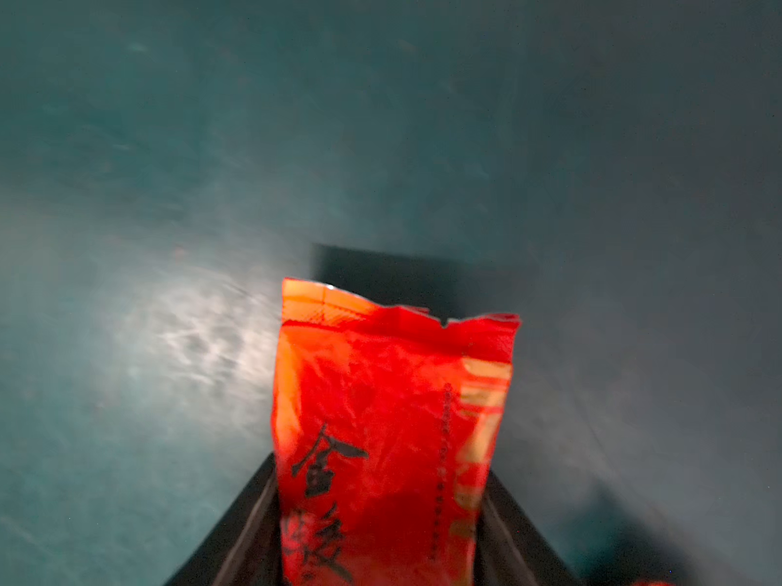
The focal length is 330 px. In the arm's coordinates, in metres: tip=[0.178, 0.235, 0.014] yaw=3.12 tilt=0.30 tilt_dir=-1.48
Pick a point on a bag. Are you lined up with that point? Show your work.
Bag: pixel (343, 452)
Going straight down, the gripper lands at: (363, 474)
Gap right in the image: about -0.002 m
Gap up in the image: about 0.023 m
Image right, in the arm's axes = (cos(yaw), sin(yaw)) = (cos(3.12), sin(3.12)) = (-1.000, 0.022)
Image up, in the arm's axes = (-sin(yaw), cos(yaw)) = (-0.022, -1.000)
Move = gap right * image right + gap up * image up = -0.002 * (-1.000, 0.022) + 0.023 * (-0.022, -1.000) = (0.001, -0.023) m
New position = tip + move = (0.178, 0.235) + (0.001, -0.023) = (0.179, 0.212) m
Distance to move = sqrt(0.001^2 + (-0.023)^2) = 0.023 m
Lined up (within 0.02 m)? 0.023 >= 0.02, so no
